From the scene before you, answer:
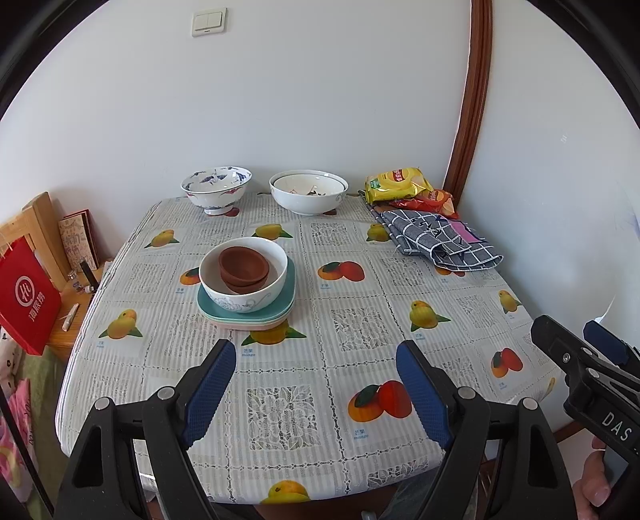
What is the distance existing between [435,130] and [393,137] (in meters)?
0.166

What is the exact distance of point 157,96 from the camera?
1.403 feet

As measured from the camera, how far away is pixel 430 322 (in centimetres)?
36.9

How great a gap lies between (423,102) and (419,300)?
629mm

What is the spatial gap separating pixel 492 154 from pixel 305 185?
0.616 m

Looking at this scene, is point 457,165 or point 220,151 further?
point 457,165

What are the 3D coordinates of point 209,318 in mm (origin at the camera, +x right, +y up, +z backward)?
(-140, -53, -301)

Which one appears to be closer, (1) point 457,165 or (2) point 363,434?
(2) point 363,434

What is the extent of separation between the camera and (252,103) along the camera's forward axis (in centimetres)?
52.0

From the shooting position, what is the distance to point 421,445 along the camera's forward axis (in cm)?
22.5

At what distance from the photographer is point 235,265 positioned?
0.339m

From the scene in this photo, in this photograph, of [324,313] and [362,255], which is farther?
[362,255]

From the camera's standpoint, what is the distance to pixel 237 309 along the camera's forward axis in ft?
0.994

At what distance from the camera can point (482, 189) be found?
63.9cm

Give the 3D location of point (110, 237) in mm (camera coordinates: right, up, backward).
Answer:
(-739, 148, -646)

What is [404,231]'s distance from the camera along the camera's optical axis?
0.490 meters

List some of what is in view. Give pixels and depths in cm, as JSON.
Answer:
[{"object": "bench", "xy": [360, 304], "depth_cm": 39.1}, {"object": "white bowl", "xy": [243, 276], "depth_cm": 33.3}]

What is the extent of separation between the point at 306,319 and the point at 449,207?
0.517 meters
